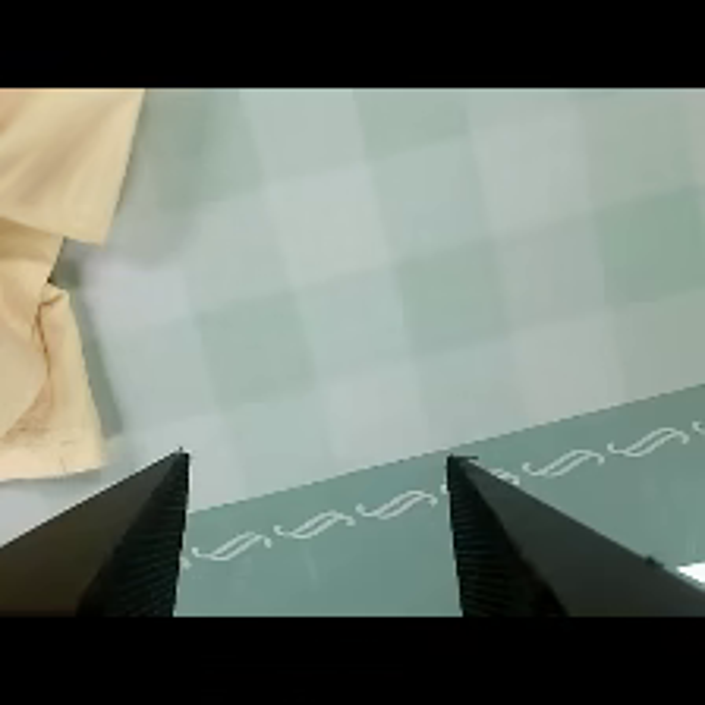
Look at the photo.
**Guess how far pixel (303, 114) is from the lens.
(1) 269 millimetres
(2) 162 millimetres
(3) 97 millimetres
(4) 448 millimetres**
(1) 269 millimetres

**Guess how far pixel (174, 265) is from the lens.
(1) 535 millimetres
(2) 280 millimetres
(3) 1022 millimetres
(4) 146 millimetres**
(2) 280 millimetres

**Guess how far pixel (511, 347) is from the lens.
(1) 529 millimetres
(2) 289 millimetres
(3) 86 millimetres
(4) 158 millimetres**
(2) 289 millimetres

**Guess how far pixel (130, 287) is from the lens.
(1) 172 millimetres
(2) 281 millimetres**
(2) 281 millimetres

